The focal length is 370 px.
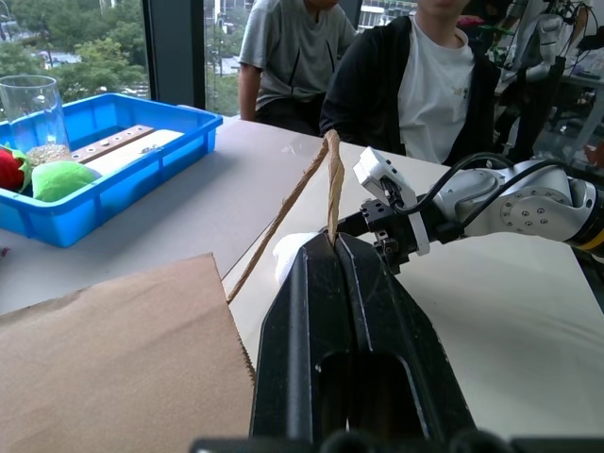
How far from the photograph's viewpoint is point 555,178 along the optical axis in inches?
12.21

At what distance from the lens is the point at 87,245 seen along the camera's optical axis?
1.315ft

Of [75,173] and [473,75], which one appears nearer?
[75,173]

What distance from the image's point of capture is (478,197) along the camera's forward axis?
32.8 centimetres

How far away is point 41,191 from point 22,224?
3.9 centimetres

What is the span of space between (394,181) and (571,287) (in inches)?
10.99

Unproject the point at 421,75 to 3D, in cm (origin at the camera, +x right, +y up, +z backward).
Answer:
(30.4, 38.6, -94.1)

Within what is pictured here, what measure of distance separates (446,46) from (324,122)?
0.369 meters

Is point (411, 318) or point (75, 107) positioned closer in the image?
point (411, 318)

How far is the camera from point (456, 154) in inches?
39.99

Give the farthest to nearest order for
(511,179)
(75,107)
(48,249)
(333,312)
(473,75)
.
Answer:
1. (473,75)
2. (75,107)
3. (48,249)
4. (511,179)
5. (333,312)

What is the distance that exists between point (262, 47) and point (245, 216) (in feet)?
3.020

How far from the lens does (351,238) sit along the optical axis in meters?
0.087

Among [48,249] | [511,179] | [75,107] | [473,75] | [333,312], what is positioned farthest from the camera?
[473,75]

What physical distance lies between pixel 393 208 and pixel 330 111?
0.704 meters

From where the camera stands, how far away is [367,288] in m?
0.068

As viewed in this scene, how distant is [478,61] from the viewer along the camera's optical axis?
97.9 cm

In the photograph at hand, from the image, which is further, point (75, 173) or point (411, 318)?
point (75, 173)

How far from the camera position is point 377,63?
0.922 meters

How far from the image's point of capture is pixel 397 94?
0.950m

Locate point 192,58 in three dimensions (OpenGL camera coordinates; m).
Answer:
(-0.356, 0.554, -1.216)

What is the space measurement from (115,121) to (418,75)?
28.04 inches

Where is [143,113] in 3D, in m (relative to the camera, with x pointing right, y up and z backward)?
(-0.276, 0.200, -0.655)
